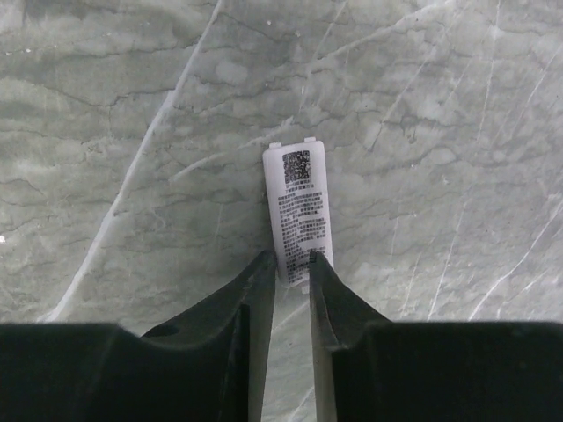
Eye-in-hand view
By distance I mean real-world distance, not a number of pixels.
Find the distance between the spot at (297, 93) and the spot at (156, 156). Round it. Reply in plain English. The spot at (156, 156) lies at a distance from the spot at (297, 93) of about 2 inches.
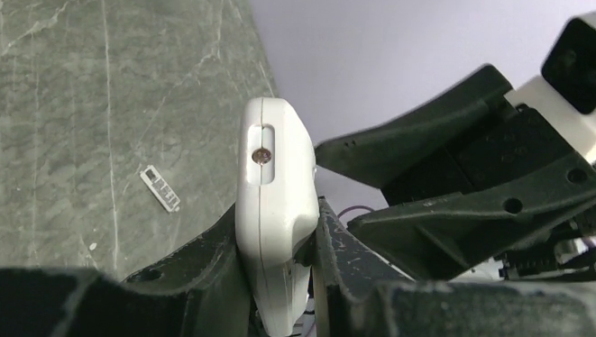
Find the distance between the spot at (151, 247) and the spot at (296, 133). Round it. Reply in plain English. The spot at (296, 133) lies at a distance from the spot at (151, 247) of about 15 inches.
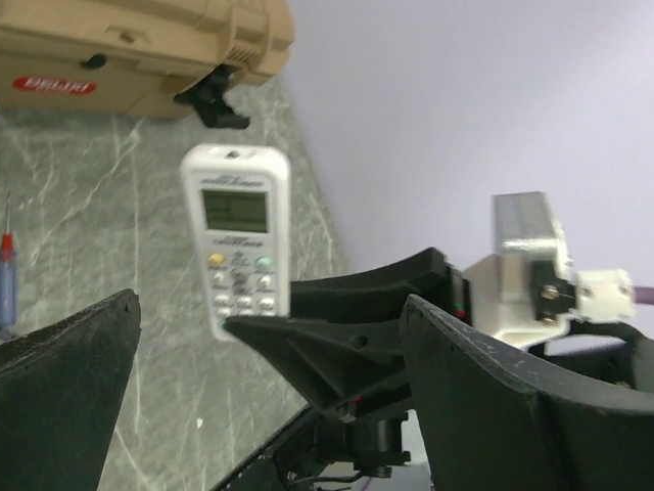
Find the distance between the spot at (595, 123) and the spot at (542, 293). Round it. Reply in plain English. The spot at (542, 293) lies at a distance from the spot at (595, 123) of about 22 inches.
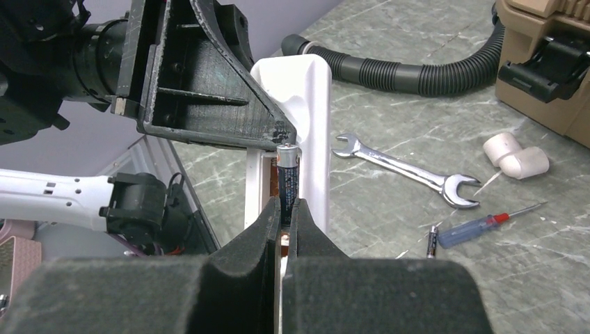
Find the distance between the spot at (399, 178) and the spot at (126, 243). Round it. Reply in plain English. The spot at (126, 243) lies at a distance from the spot at (399, 178) of about 16 inches.
